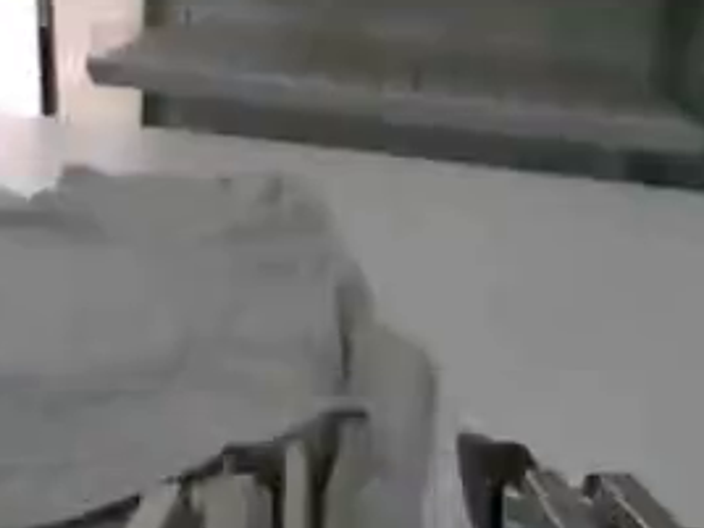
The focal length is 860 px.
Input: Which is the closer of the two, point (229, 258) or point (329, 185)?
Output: Point (229, 258).
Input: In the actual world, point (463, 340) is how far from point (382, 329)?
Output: Approx. 4.6cm.
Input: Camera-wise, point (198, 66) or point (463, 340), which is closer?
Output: Point (463, 340).
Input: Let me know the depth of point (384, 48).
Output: Approx. 149.8cm.
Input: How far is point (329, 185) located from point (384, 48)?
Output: Approx. 92.6cm.
